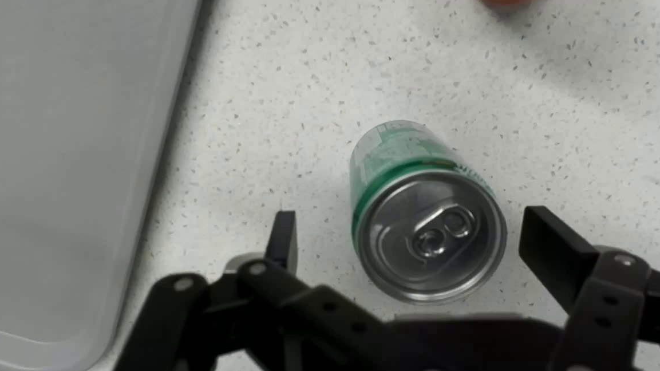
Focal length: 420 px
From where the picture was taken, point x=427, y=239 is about one hundred fifty-two millimetres away.
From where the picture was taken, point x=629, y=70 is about two hundred thirty millimetres away.
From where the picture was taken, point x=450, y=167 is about one hundred forty-six millimetres away.
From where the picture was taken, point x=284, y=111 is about two hundred forty-two millimetres away.
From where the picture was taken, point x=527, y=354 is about eighty-four millimetres away.
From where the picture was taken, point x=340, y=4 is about two hundred twenty-three millimetres away.
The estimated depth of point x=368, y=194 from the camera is one hundred fifty-three millimetres.
